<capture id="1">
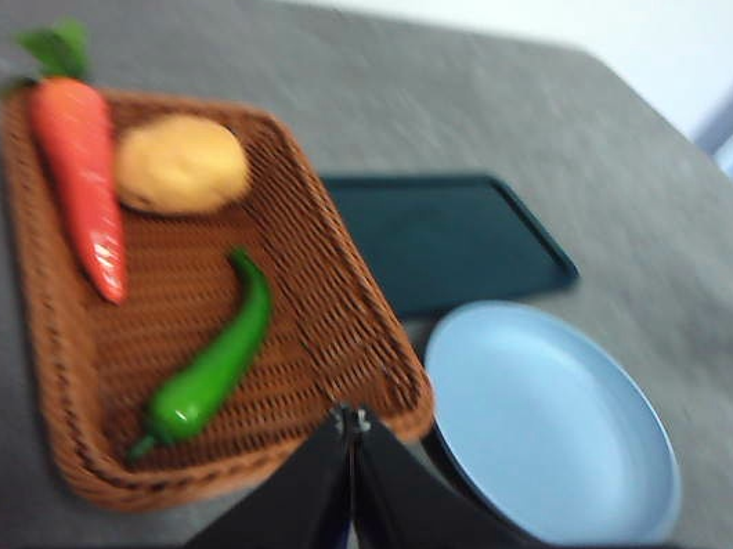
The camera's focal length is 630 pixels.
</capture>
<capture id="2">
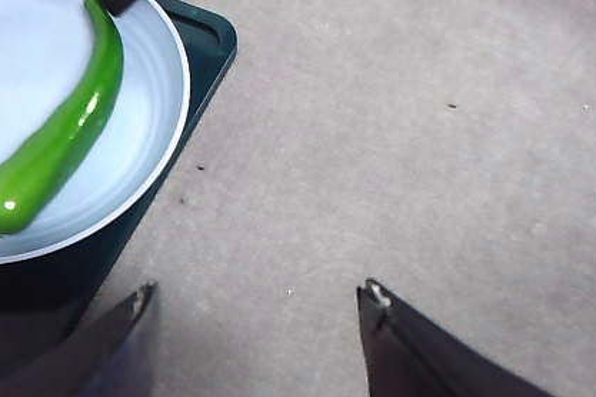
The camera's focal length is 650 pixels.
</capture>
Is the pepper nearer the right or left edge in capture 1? Left
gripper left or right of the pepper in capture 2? Right
